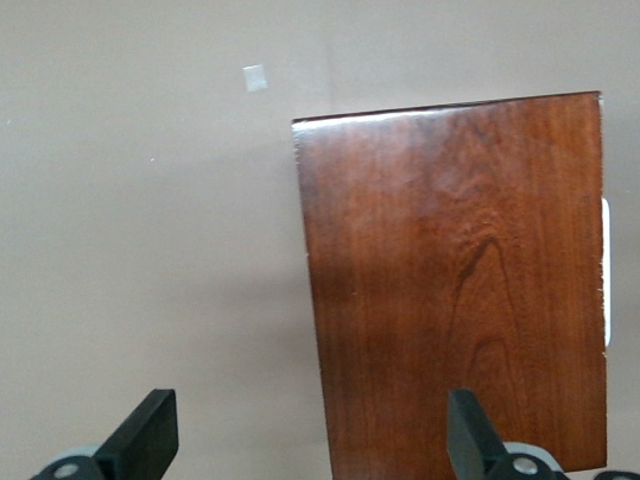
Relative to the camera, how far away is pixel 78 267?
0.616 metres

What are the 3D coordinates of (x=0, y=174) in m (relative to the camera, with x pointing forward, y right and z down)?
(0.600, -0.407, -0.085)

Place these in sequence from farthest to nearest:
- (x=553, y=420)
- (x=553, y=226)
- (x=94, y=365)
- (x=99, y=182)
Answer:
(x=94, y=365) → (x=99, y=182) → (x=553, y=420) → (x=553, y=226)

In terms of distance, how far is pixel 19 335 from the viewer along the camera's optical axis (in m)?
0.633

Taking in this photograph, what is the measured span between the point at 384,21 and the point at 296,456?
1.934 ft

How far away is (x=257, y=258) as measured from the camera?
1.992 ft

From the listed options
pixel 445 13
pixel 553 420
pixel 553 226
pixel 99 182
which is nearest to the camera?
pixel 553 226

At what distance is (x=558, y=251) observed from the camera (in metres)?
0.383

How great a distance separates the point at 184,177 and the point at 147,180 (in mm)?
47

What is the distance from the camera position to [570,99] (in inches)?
14.33

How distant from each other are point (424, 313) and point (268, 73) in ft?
1.171

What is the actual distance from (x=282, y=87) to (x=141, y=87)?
0.175 meters

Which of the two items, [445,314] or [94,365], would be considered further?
[94,365]

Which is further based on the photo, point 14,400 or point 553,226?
point 14,400

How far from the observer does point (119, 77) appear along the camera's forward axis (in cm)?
57.6

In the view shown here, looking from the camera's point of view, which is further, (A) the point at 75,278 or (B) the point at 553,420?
(A) the point at 75,278

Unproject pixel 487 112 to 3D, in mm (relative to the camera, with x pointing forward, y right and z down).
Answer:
(368, 137, -105)

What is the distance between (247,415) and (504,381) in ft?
1.220

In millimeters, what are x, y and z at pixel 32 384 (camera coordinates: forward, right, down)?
(643, -389, 195)

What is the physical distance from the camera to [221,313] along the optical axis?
62.0 centimetres

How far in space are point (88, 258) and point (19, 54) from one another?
0.265 m

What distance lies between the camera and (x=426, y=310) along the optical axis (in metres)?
0.395

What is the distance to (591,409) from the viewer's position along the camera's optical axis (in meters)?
0.405
